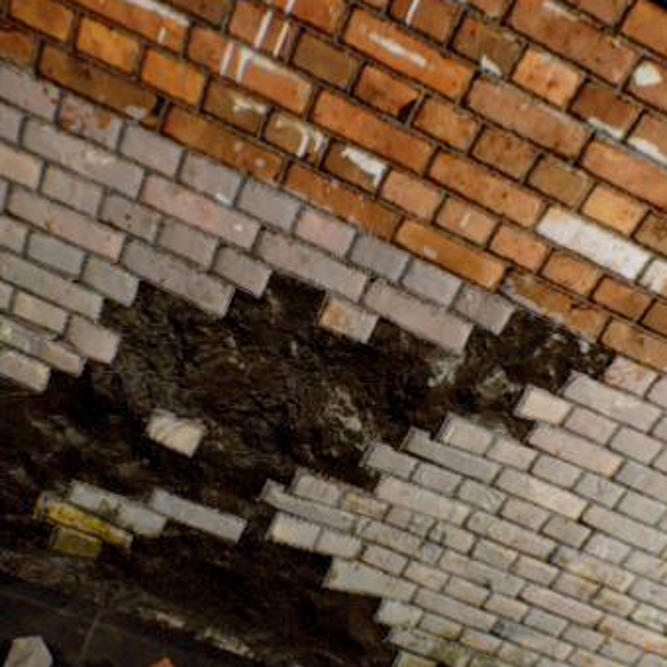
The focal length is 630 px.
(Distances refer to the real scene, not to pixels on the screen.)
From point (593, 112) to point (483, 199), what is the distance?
0.31m

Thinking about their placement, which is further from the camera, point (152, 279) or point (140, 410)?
point (140, 410)

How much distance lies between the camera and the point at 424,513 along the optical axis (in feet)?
6.45

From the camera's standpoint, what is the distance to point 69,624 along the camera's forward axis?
2.13 metres

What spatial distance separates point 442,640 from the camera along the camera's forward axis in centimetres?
218

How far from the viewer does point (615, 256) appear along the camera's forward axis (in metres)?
1.60

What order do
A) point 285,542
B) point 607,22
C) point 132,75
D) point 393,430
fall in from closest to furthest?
point 607,22 → point 132,75 → point 393,430 → point 285,542

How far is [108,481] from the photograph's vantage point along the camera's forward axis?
2012mm

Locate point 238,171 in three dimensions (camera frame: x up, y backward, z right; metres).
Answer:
(0.40, -1.60, -0.23)

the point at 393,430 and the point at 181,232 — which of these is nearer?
the point at 181,232

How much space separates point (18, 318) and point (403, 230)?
111cm

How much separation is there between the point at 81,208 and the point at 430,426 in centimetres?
113

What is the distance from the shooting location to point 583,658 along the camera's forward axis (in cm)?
218

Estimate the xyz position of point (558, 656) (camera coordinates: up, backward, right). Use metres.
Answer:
(-1.17, -2.18, 0.81)

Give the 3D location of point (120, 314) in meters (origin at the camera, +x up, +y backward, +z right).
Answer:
(0.05, -1.78, -0.59)

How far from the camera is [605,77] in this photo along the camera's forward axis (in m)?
1.42

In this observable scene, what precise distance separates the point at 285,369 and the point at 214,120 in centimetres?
69

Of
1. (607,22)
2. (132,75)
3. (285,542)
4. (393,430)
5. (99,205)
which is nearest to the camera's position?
(607,22)

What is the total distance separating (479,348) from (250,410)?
0.70 metres

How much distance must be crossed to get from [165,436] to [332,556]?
2.21 feet

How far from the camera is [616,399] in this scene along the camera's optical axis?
175 centimetres

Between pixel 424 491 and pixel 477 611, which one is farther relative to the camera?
pixel 477 611

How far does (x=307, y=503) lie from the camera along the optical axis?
1.96m
